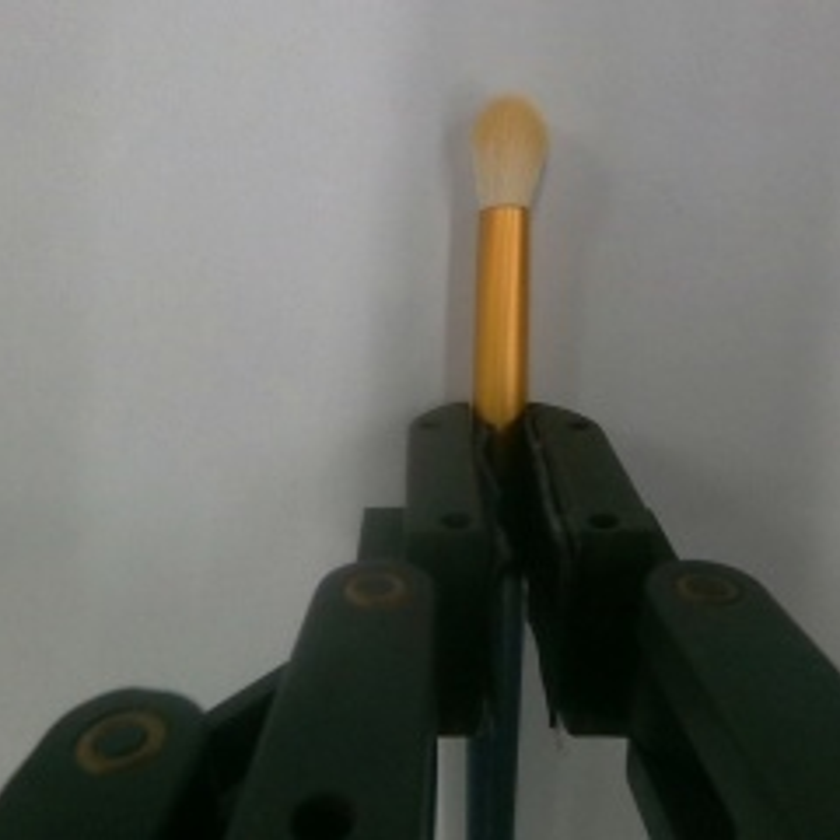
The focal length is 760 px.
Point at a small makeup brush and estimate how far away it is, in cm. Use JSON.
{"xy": [505, 131], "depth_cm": 9.3}
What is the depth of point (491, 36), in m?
0.100
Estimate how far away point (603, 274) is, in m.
0.104
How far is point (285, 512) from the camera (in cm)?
10.6
